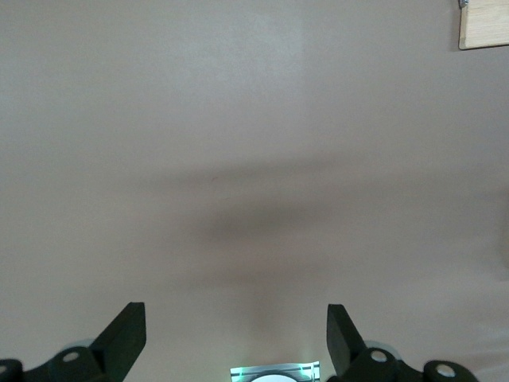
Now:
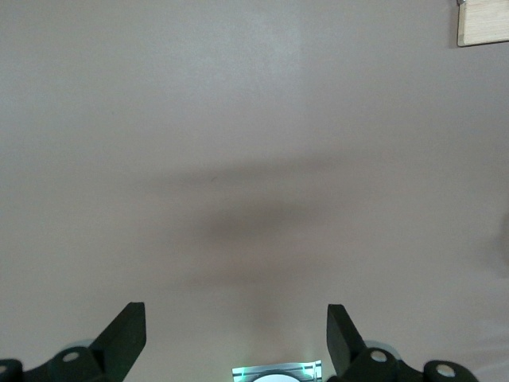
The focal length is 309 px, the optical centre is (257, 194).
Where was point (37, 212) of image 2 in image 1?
[38, 209]
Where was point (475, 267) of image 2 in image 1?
[475, 269]
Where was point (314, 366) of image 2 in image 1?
[312, 367]
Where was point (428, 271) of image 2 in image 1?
[427, 273]
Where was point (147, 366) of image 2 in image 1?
[145, 365]
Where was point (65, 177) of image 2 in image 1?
[66, 175]
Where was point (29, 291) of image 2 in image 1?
[28, 289]
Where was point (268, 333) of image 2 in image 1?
[267, 334]
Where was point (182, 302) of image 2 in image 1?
[181, 301]
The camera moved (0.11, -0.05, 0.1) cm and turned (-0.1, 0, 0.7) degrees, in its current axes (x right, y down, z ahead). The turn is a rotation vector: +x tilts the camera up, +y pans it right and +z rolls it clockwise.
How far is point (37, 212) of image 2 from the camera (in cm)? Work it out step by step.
Match in image 1: (38, 209)
Lens distortion: small
With the camera's turn undone = (38, 209) rotated by (0.1, 0, -0.7) degrees = (38, 211)
Parallax in x = 38 − 37 = 1 px, too small to triangulate
Depth ≈ 55.4 cm
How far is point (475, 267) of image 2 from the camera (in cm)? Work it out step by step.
Match in image 1: (475, 269)
Lens distortion: small
With the camera's turn undone = (475, 269) rotated by (0.1, 0, -0.7) degrees = (476, 266)
Parallax in x = 476 − 475 = 1 px, too small to triangulate
Depth ≈ 61.2 cm
